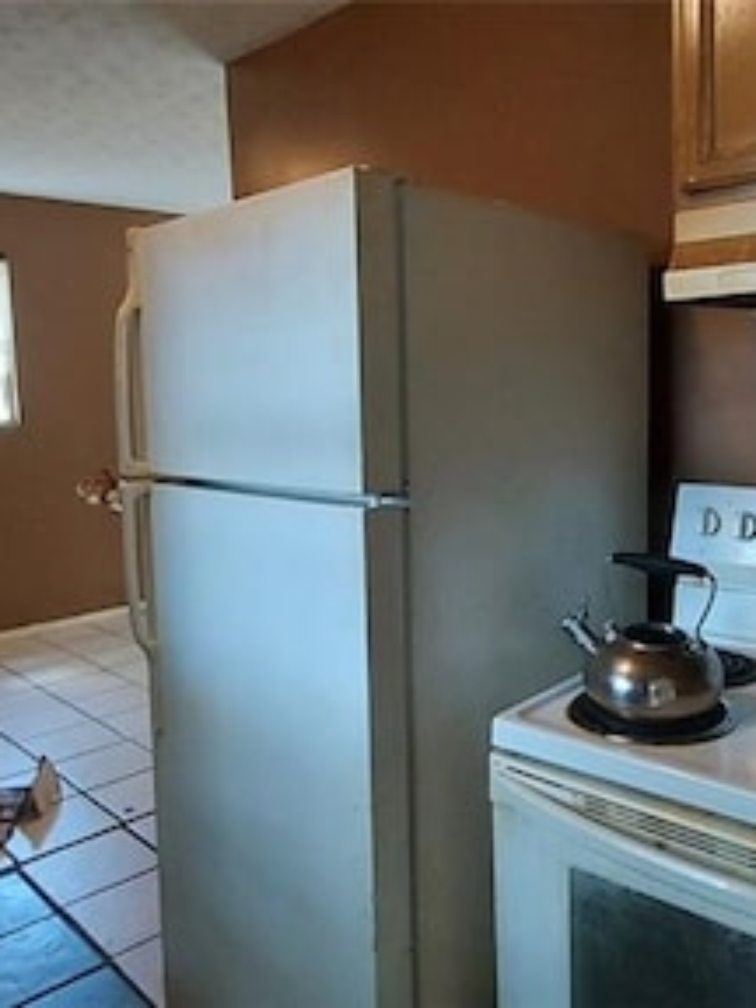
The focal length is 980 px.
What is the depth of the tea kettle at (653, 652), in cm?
134.1
